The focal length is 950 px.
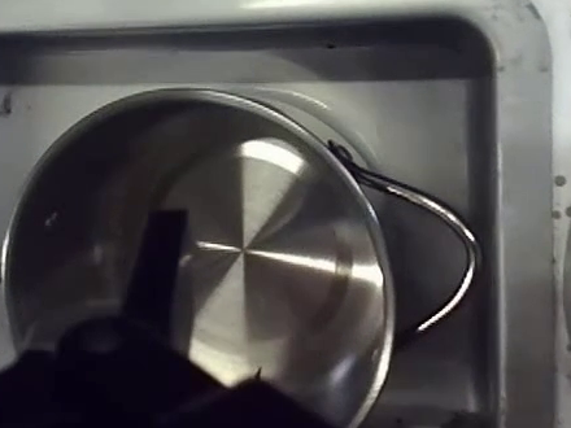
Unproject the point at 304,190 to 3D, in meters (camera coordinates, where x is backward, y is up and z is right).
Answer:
(-0.336, 0.009, 0.007)

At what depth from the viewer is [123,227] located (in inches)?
13.36

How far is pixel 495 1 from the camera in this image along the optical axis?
25.5 cm

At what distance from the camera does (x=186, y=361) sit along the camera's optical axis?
0.112 m

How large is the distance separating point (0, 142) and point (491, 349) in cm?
21.0

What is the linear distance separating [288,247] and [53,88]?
0.114m

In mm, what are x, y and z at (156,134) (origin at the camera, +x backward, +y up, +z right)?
(-321, 27, -44)

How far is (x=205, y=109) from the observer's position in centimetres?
31.3

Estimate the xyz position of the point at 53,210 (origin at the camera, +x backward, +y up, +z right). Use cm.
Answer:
(-32.5, 0.1, -7.9)

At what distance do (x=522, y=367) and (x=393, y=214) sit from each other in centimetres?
6.3

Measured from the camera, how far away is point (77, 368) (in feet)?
0.360

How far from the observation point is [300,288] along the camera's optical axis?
0.339m

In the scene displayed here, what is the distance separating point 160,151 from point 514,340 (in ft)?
0.440

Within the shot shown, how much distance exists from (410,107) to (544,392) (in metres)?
0.108

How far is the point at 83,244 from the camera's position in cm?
33.6

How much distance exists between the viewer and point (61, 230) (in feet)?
1.081

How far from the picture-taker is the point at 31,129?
0.377m

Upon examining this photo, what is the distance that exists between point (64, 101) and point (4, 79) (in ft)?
0.088
